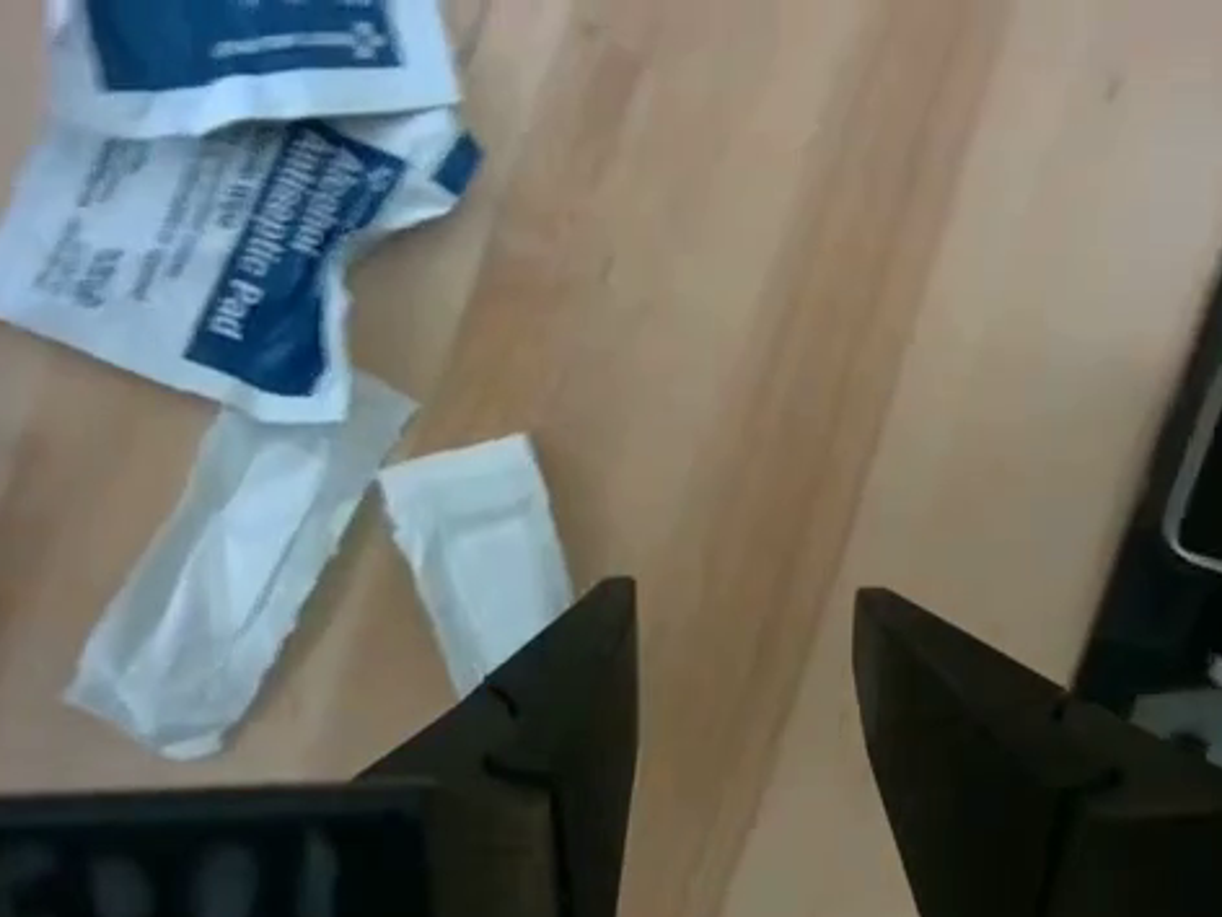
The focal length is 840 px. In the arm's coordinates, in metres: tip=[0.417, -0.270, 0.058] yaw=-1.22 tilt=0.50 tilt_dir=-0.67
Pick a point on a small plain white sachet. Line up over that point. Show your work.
Small plain white sachet: at (472, 547)
Going straight down, the gripper lands at: (653, 571)
Offset right in the image ≈ -0.030 m
Offset up in the image ≈ 0.007 m
Image right, in the arm's axes = (cos(yaw), sin(yaw)) = (cos(-1.22), sin(-1.22)) = (0.344, -0.939)
Image up, in the arm's axes = (-sin(yaw), cos(yaw)) = (0.939, 0.344)
Move = offset right * image right + offset up * image up = -0.030 * (0.344, -0.939) + 0.007 * (0.939, 0.344) = (-0.004, 0.031) m
Goal = tip + move = (0.417, -0.270) + (-0.004, 0.031) = (0.413, -0.239) m
Distance to move = sqrt((-0.004)^2 + 0.031^2) = 0.031 m
Lined up before the move (within 0.02 m)? 0.031 >= 0.02, so no
